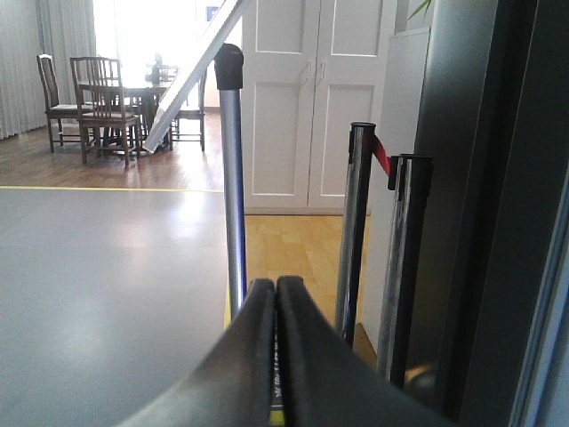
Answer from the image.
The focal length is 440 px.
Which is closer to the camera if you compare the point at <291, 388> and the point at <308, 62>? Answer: the point at <291, 388>
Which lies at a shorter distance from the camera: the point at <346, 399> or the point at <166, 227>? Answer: the point at <346, 399>
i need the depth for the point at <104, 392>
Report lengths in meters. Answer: 1.38 m
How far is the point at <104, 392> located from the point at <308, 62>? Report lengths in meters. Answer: 1.85 m
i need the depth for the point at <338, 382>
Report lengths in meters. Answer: 0.07 m
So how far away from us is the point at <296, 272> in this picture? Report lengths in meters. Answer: 2.03 m
